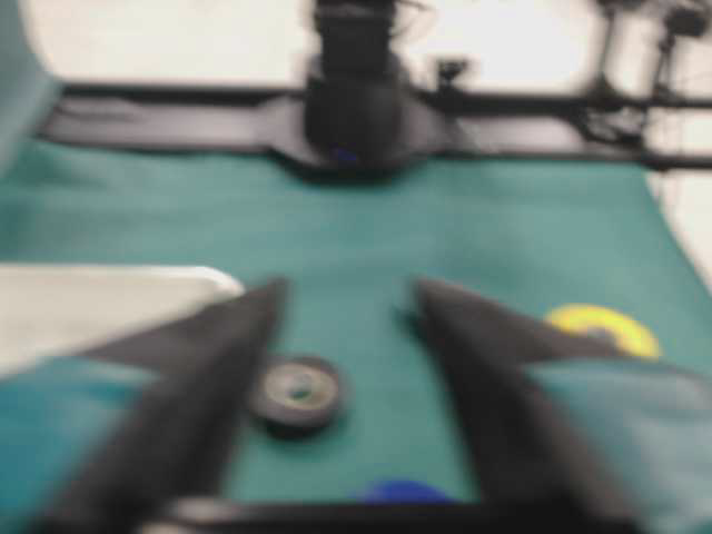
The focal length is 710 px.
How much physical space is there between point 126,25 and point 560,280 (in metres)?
2.72

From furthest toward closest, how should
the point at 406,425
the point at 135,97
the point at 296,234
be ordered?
the point at 135,97
the point at 296,234
the point at 406,425

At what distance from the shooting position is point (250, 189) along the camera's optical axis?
0.75 metres

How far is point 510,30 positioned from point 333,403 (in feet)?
8.31

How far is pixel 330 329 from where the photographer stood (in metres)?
0.57

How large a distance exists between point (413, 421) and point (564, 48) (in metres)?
2.40

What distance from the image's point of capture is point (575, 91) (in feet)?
3.13

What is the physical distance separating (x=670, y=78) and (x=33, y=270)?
29.44 inches

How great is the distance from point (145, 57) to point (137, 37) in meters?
0.23

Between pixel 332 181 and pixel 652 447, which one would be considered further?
pixel 332 181

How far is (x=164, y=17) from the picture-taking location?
3.03 metres

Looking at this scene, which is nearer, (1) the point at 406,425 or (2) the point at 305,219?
(1) the point at 406,425

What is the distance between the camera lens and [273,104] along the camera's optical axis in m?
0.93

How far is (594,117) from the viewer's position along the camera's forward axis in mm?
920

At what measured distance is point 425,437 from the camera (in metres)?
0.48

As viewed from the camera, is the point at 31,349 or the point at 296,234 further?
the point at 296,234

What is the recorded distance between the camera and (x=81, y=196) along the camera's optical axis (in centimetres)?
72.9

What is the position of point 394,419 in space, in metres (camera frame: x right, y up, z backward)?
(0.034, -0.111, -0.497)

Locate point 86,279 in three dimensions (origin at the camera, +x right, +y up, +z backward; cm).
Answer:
(-20.5, -1.4, -55.8)

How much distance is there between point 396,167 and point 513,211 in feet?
0.44

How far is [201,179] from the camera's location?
2.506ft

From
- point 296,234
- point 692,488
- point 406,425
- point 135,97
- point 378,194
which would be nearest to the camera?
point 692,488

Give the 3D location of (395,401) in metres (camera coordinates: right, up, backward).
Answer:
(0.036, -0.100, -0.511)
